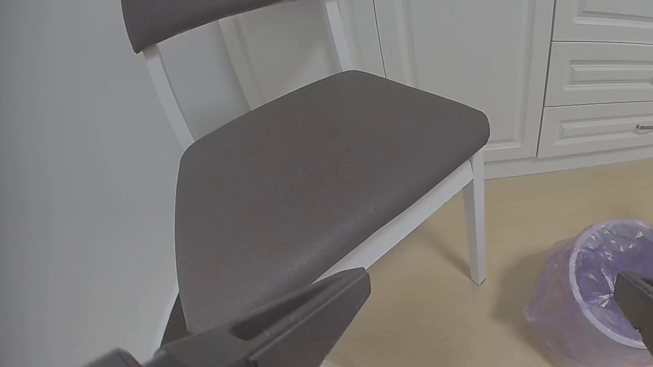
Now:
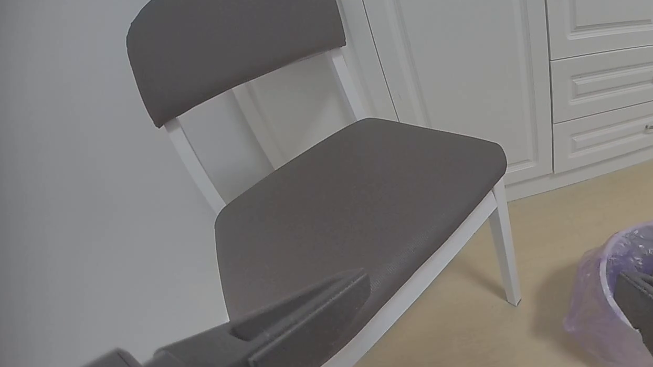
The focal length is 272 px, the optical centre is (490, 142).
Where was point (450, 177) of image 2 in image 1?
[427, 138]
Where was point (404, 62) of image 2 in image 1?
[400, 18]
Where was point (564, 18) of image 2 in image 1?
[573, 0]
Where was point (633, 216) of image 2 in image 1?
[610, 212]
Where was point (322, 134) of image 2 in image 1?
[305, 82]
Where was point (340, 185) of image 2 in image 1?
[312, 132]
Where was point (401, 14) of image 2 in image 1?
out of view
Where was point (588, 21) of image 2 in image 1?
[597, 8]
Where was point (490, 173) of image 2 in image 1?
[470, 141]
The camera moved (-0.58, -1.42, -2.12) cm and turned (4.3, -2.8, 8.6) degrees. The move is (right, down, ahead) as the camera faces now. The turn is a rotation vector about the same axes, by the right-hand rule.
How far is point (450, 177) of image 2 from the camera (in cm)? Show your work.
Match in image 1: (427, 138)
Lens distortion: small
With the camera's turn undone = (427, 138) rotated by (-4.3, 2.8, -8.6) degrees = (442, 167)
Shift in y = 167 − 177 = -10 px
Pixels from centre = 167 − 142 = 25 px
Depth = (focal length × move down − pixels from centre × move ahead) / shift = (272 × (-1.42) − 25 × (-2.12)) / (-10) = (-386.24 − (-53)) / (-10) = -333.24 / (-10) = 33.3 cm
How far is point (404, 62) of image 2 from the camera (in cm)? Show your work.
Match in image 1: (400, 18)
Lens distortion: too large to triangulate
Depth ≈ 59.0 cm
